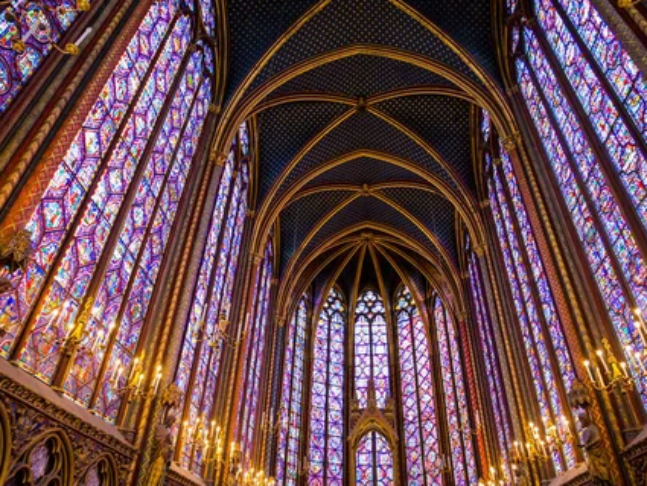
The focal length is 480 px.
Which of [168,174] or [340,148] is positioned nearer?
[168,174]

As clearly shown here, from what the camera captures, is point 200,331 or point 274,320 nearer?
point 200,331

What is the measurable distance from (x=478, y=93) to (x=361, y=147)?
623cm

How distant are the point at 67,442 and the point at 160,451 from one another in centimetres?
255

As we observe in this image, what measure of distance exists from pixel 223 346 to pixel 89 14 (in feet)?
34.9

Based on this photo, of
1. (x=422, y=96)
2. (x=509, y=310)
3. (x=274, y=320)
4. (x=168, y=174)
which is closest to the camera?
(x=168, y=174)

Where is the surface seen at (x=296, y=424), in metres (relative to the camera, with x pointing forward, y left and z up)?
(23.59, 1.31, -8.73)

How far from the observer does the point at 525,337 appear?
14751 millimetres

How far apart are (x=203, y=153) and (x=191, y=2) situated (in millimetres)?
4240

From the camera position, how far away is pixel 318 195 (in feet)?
77.4

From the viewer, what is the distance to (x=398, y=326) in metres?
28.3

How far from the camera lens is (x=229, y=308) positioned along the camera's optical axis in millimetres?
16582

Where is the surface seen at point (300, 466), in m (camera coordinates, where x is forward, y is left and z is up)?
(22.35, 1.03, -10.20)

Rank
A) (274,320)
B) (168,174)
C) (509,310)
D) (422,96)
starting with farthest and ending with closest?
(274,320) → (422,96) → (509,310) → (168,174)

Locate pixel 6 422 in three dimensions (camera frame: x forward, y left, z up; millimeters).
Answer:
(6660, 4268, -2417)

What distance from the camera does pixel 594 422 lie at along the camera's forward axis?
945cm

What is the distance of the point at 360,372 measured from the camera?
2653 centimetres

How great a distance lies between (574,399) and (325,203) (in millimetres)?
15827

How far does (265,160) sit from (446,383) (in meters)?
13.9

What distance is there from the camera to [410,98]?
1880 cm

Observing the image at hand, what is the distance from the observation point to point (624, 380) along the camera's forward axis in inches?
345

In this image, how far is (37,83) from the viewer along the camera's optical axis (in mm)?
7411

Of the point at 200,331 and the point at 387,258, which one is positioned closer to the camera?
the point at 200,331
